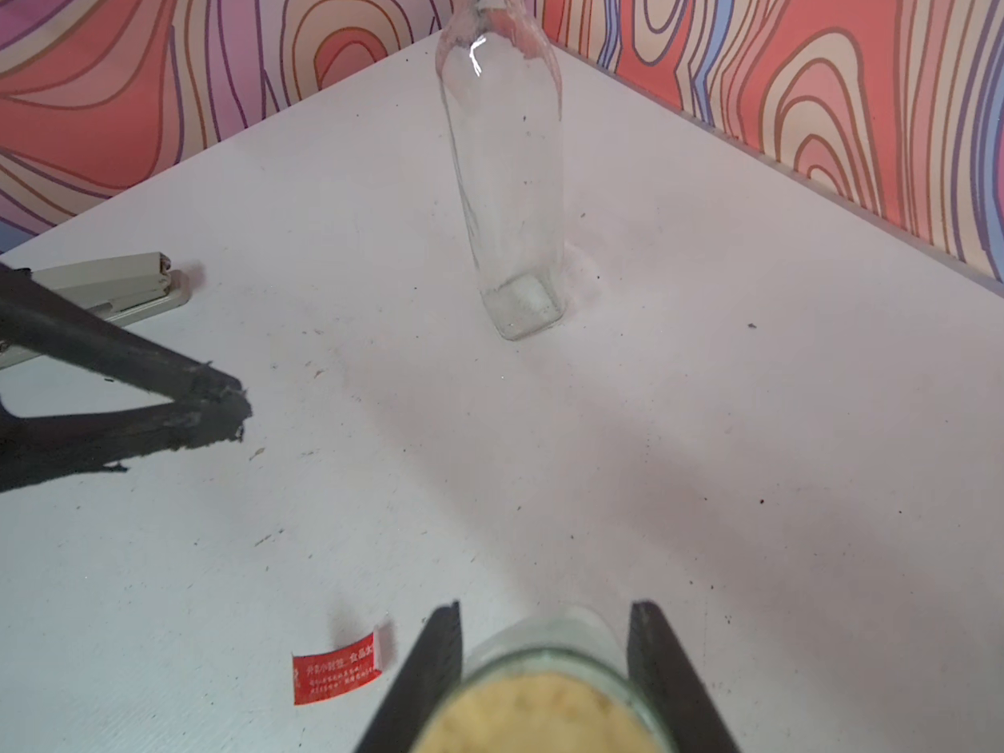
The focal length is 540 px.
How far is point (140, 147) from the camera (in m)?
0.544
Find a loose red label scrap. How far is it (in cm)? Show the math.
Position in the image: (336, 667)
Opposite edges: (294, 683), (375, 658)
Span in pixels = sqrt((375 - 294)**2 + (683 - 658)**2) = 85 px
Actual span ~ 4.3 cm
Distance = focal length * actual span / span in pixels = 540 * 4.3 / 85 = 27.3 cm
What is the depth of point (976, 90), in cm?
39.1
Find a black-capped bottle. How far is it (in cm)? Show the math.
Position in the image: (501, 182)
Opposite edges: (442, 101), (561, 78)
Span in pixels = sqrt((561 - 442)**2 + (101 - 78)**2) = 121 px
Actual span ~ 6.3 cm
Distance = focal length * actual span / span in pixels = 540 * 6.3 / 121 = 28.1 cm
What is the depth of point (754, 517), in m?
0.327
